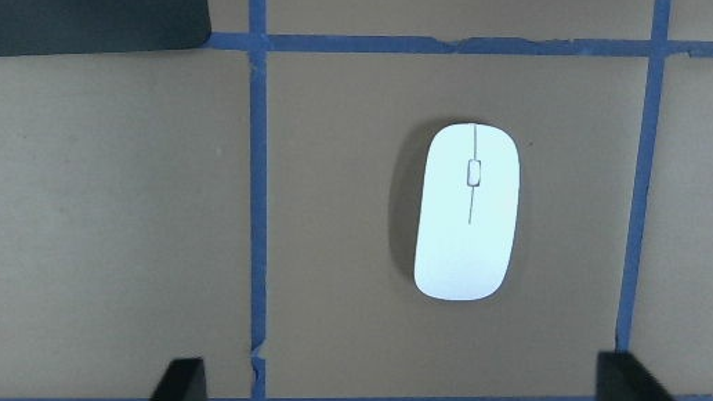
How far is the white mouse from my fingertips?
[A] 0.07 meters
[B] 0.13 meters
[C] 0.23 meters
[C] 0.23 meters
